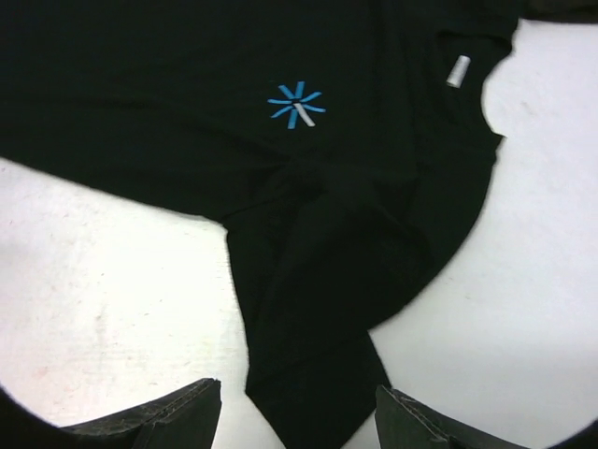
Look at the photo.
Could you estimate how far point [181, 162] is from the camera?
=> around 29.5 cm
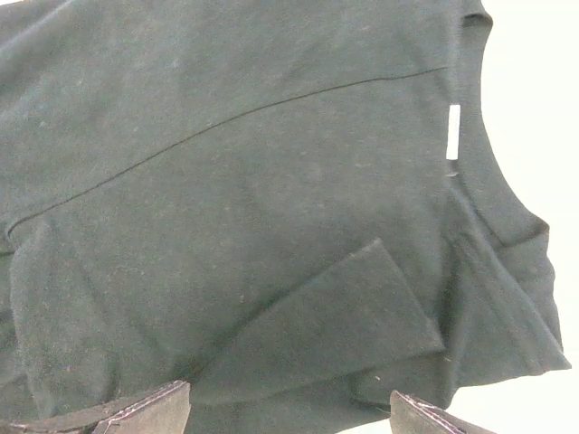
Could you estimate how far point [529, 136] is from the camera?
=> around 20.6 cm
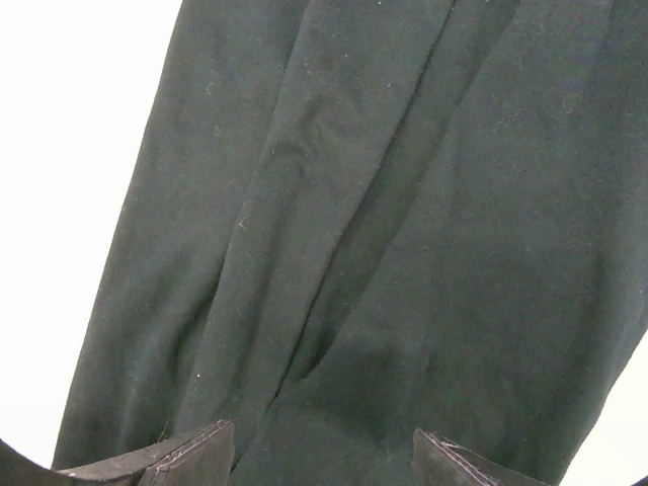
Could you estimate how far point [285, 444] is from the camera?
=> around 18.4 cm
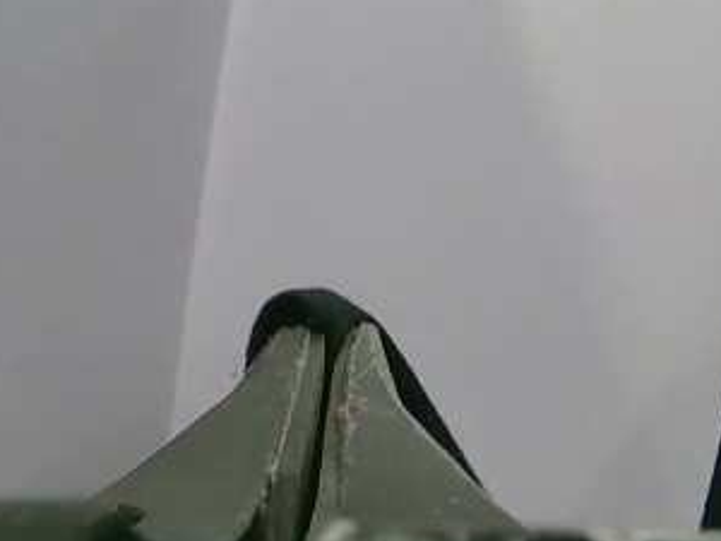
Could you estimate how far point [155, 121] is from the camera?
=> around 104.4 cm
